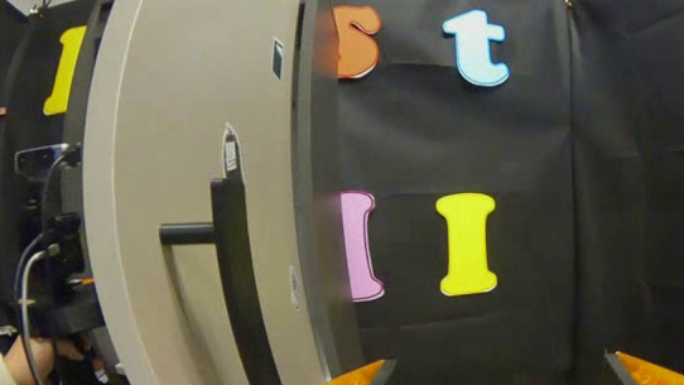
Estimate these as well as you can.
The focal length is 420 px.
range to the spot at (227, 384): 0.17 meters
the spot at (559, 158) to the spot at (552, 274) dist: 0.37 meters
the spot at (401, 49) depth estimate: 0.99 meters
the spot at (381, 105) z distance from camera: 0.98 meters
how much farther the spot at (552, 274) is than the spot at (639, 188): 0.26 meters
camera range to the spot at (377, 27): 0.98 meters
range the spot at (227, 384) to the spot at (381, 105): 0.89 meters
